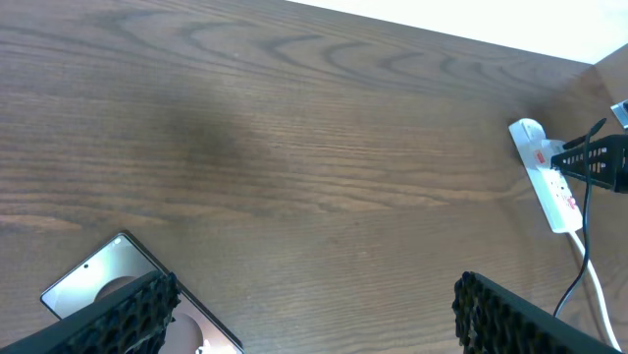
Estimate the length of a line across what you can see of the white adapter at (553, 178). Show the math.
Physical size ≈ 20.1 cm
Edge pixels: (529, 119), (575, 229)
Size in pixels = √((575 - 529)² + (229 - 119)²) = 119 px
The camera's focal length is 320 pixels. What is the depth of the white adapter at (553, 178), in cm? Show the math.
Distance from the camera = focal length × physical size / size in pixels = 320 × 20.1 / 119 = 54.1 cm
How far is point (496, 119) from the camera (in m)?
0.590
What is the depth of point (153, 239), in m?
0.310
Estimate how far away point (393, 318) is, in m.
0.369
